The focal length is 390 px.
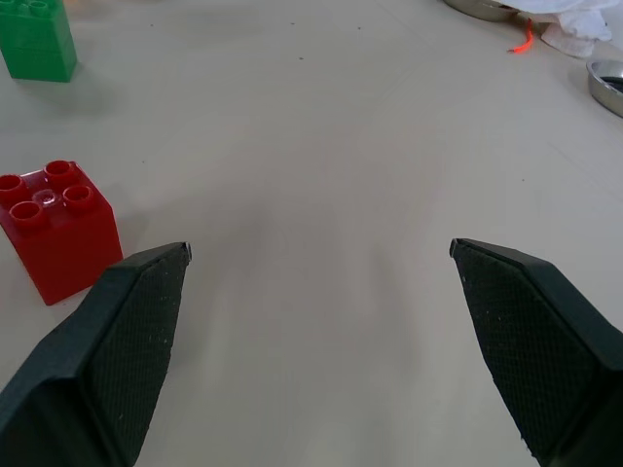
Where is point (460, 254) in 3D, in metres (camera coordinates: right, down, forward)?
(0.040, 0.006, 0.100)

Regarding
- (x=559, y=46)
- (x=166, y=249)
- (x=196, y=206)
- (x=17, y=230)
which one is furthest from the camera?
(x=559, y=46)

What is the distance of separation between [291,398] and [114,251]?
0.295 ft

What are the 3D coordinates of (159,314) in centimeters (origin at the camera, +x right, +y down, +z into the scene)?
(-3.1, 1.8, 8.2)

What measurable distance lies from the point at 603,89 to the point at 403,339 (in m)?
0.399

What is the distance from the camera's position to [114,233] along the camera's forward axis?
0.150m

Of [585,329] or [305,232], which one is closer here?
[585,329]

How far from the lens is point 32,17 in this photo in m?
0.208

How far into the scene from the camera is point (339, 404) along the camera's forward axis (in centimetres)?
14.2

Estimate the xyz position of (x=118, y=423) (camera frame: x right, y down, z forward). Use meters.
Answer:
(-0.031, 0.032, 0.063)

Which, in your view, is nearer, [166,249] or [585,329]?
[585,329]

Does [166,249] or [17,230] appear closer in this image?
[166,249]

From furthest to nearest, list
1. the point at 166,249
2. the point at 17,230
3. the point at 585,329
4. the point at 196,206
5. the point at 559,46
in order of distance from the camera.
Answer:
the point at 559,46, the point at 196,206, the point at 17,230, the point at 166,249, the point at 585,329

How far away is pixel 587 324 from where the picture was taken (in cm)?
6.2

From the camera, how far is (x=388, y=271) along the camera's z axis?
0.190m

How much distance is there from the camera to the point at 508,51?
468 millimetres

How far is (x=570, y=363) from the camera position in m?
0.061

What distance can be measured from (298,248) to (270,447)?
0.090m

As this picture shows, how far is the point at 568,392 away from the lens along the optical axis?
0.203ft

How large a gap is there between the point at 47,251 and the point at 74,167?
0.035 metres

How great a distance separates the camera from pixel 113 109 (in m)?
0.237

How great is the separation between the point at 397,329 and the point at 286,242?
0.067 metres

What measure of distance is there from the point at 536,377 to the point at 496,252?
2.7 cm
